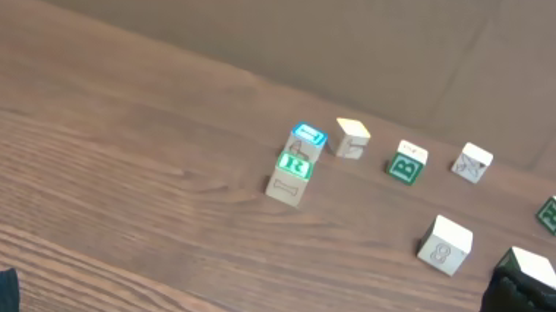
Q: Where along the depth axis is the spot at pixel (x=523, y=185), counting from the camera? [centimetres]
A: It's about 60.5 cm away.
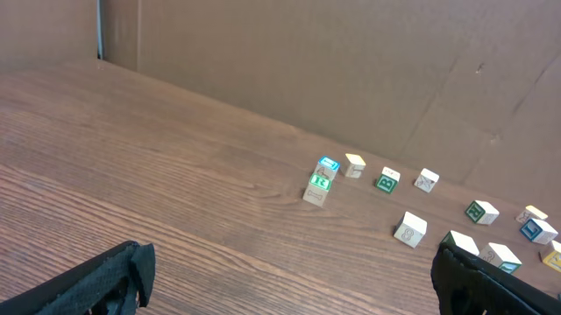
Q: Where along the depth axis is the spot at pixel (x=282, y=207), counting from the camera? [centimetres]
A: It's about 38.4 cm away.
